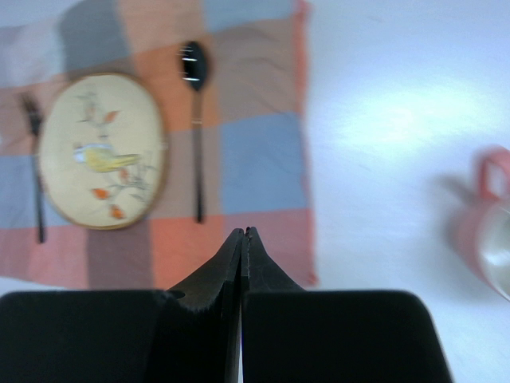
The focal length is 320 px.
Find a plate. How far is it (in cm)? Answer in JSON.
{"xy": [103, 147], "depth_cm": 40.0}
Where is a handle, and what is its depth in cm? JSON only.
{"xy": [489, 159], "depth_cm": 28.4}
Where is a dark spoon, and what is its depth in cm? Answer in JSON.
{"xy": [194, 57], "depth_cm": 35.1}
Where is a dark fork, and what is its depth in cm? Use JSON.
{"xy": [30, 108], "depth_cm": 42.8}
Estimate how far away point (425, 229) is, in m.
0.309
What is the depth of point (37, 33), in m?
0.416
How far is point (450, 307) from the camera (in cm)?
30.3
